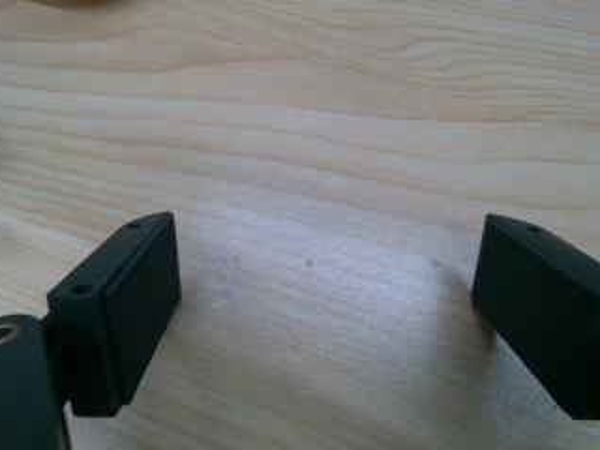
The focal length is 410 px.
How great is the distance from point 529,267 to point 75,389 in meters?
0.079

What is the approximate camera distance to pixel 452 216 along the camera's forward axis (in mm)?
111

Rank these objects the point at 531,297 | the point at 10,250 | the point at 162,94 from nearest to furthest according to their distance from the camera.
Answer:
the point at 531,297
the point at 10,250
the point at 162,94

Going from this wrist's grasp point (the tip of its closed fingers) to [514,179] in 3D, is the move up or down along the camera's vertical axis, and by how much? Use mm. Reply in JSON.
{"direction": "up", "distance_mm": 22}

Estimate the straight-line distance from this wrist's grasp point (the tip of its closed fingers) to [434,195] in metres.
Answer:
0.035

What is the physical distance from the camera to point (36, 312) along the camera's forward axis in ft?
0.321

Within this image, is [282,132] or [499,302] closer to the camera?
[499,302]

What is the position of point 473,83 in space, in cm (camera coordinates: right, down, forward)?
(5.7, -4.7, 13.5)

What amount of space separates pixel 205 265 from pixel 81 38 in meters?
0.103

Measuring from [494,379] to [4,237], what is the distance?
12.8 cm

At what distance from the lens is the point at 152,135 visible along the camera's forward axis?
0.123m

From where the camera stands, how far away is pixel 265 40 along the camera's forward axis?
0.144m

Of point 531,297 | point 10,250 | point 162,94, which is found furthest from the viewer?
point 162,94

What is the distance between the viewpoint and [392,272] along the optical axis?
0.340 ft

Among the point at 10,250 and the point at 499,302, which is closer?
the point at 499,302

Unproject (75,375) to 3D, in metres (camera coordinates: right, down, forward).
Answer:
(-0.034, 0.023, 0.060)

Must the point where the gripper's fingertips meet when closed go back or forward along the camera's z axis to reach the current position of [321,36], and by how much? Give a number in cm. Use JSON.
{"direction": "forward", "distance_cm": 3.3}

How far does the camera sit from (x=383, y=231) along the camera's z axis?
0.358 feet

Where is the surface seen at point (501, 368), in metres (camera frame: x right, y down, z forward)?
(0.046, 0.033, 0.093)

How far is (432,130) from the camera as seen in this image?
0.412ft

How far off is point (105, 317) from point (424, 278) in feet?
0.243

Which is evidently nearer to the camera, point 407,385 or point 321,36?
point 407,385

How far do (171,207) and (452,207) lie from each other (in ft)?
0.255

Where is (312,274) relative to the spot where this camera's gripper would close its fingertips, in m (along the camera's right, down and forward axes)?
(-0.004, 0.004, -0.009)

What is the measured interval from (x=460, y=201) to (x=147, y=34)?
122 millimetres

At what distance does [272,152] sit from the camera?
0.121 m

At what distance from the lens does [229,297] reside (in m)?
0.100
